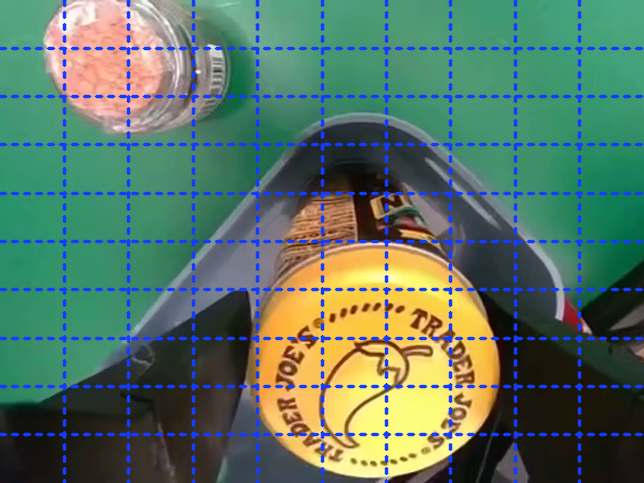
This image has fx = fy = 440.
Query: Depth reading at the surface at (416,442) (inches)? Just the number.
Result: 3
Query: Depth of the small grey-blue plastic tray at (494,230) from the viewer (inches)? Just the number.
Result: 6
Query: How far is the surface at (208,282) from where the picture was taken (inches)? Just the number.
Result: 7
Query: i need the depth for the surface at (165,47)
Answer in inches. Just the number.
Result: 5
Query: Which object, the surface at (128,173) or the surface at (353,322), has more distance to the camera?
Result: surface at (128,173)
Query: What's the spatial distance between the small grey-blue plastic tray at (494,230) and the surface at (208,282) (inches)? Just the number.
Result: 5
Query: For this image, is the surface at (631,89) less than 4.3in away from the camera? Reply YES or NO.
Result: NO.
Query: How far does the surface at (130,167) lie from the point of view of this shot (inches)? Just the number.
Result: 7
